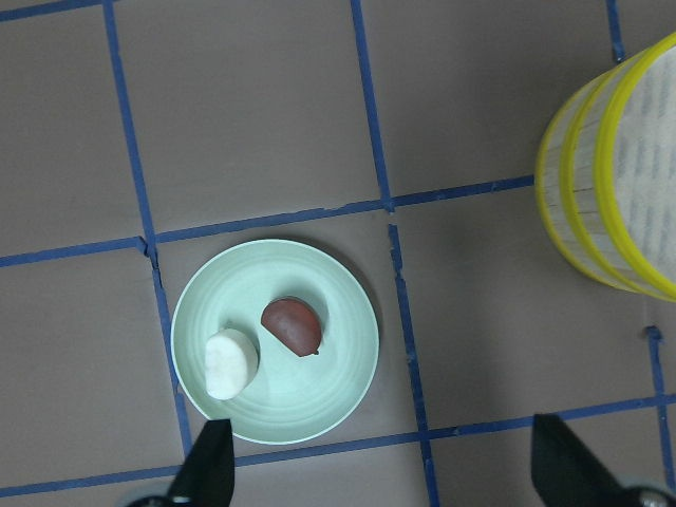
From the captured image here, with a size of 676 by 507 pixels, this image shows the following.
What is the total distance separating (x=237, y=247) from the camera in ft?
1.545

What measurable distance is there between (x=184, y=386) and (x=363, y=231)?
0.235 metres

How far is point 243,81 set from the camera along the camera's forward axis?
0.480 metres

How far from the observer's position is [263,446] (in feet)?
1.674

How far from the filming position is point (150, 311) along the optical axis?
508 millimetres

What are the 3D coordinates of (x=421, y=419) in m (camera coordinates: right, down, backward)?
(0.082, 0.166, -0.495)

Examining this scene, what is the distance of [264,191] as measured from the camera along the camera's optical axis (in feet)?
1.601

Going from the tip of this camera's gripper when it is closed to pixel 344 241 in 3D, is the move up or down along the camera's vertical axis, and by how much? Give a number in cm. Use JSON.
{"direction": "up", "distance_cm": 7.1}

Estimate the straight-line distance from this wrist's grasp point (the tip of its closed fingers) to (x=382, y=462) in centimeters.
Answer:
37.8

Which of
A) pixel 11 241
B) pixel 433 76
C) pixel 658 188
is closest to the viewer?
pixel 658 188

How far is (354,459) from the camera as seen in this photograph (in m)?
0.506

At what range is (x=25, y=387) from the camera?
0.522 metres

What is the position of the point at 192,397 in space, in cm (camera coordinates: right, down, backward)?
(-14.8, 14.2, -49.0)

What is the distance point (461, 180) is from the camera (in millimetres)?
473

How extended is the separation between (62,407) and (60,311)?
0.104 m

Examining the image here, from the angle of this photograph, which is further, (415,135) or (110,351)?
(110,351)

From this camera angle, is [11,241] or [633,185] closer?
[633,185]

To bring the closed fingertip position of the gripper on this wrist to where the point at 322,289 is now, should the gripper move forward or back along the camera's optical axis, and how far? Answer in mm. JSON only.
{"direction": "forward", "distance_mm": 327}

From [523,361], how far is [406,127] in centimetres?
25.8

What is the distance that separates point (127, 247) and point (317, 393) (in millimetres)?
244

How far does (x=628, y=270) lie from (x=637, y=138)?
10.0 cm

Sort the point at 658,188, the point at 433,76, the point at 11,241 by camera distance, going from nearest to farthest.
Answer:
the point at 658,188 < the point at 433,76 < the point at 11,241

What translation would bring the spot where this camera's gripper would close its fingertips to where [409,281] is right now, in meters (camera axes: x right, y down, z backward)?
(0.055, -0.032, -0.323)

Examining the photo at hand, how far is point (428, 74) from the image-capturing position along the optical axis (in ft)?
1.532

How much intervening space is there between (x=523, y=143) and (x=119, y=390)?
481 mm

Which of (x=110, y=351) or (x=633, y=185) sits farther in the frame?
(x=110, y=351)

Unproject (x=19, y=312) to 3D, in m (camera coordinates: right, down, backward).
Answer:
(-0.339, 0.060, -0.515)
